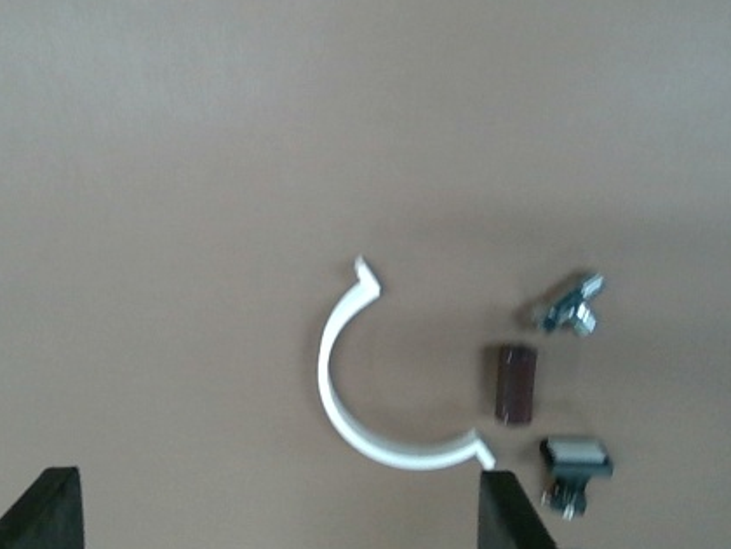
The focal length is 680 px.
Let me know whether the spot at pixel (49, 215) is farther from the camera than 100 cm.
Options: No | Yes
No
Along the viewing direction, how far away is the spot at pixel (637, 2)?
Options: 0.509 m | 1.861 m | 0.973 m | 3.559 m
0.509 m
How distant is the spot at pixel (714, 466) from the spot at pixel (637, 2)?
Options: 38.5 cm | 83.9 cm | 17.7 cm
38.5 cm
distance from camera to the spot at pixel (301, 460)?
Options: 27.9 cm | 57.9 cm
57.9 cm
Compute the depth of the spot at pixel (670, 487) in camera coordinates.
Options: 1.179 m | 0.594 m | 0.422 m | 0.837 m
0.594 m
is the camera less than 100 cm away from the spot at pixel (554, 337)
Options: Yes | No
Yes
